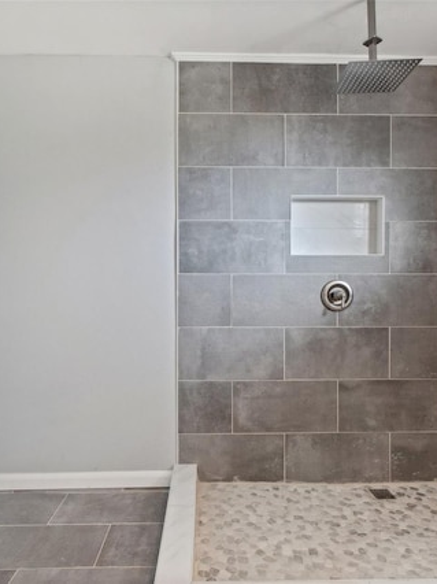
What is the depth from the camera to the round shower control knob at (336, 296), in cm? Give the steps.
Opposite edges: (319, 295), (353, 295)
Real size across the line of sight: about 17.9 cm
Size in the image = 353 - 319 = 34 px
Focal length: about 380 px
Depth = focal length * real size / size in the image = 380 * 17.9 / 34 = 200.1 cm
